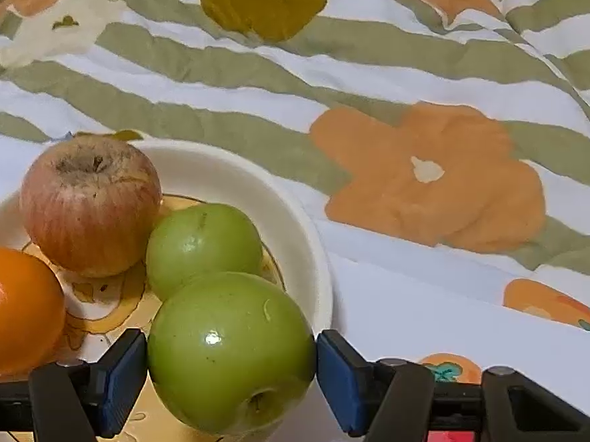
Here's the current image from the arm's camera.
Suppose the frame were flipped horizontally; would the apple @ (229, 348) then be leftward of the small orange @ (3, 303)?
yes

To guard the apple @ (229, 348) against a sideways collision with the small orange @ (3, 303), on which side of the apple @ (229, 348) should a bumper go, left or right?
left

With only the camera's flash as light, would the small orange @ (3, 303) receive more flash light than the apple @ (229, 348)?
no

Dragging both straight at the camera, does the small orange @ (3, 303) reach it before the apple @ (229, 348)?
no

